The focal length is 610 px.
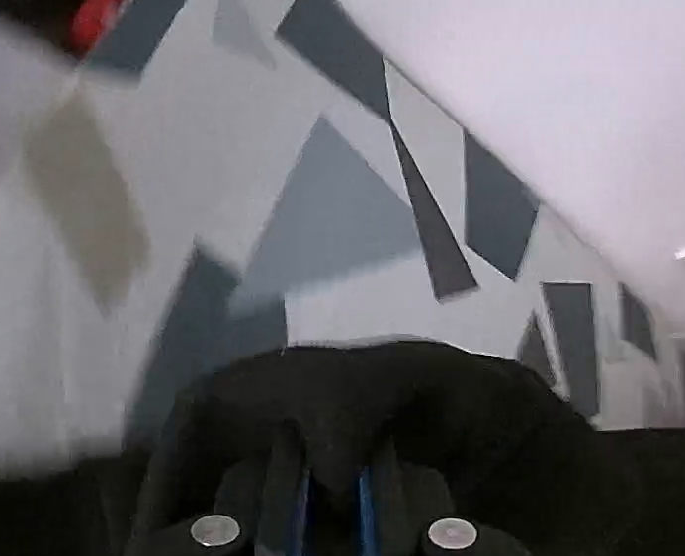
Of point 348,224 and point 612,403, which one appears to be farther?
point 612,403

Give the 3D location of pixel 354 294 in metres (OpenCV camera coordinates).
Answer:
(0.006, 0.008, 0.295)

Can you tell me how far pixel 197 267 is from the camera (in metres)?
0.239

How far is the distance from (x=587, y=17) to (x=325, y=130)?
0.670 feet

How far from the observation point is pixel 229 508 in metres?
0.089

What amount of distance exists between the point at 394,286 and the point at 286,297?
7.2 centimetres

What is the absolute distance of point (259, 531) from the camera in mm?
82

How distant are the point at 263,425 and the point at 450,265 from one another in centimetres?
25.6

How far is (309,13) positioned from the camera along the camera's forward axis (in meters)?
0.342

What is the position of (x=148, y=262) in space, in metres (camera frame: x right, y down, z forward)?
(-0.074, -0.006, 0.224)

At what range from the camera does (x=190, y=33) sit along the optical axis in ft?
0.891

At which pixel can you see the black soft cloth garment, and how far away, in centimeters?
[363, 405], 11.3 centimeters

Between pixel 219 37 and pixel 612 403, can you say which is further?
pixel 612 403

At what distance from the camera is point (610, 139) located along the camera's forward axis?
1.458 ft

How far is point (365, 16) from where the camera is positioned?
15.43 inches

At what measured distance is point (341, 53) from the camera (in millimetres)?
351

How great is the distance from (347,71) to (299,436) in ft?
0.940

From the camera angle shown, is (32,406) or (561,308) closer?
(32,406)
